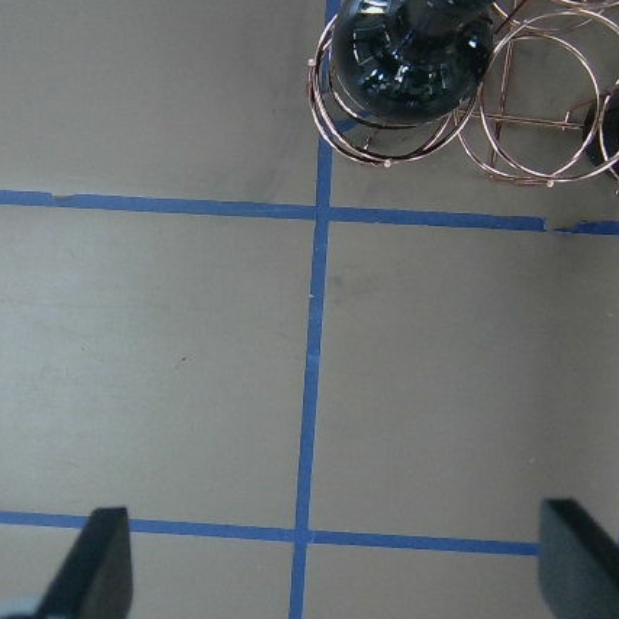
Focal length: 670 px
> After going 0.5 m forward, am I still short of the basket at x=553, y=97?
no
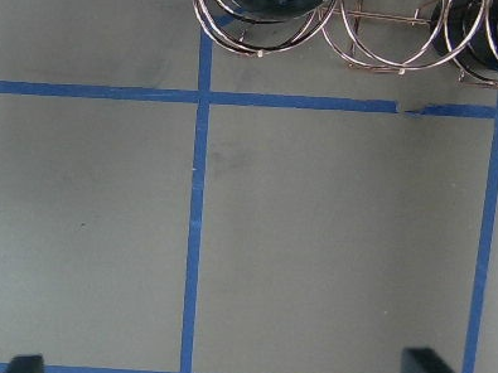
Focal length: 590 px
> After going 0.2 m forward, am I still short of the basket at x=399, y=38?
yes
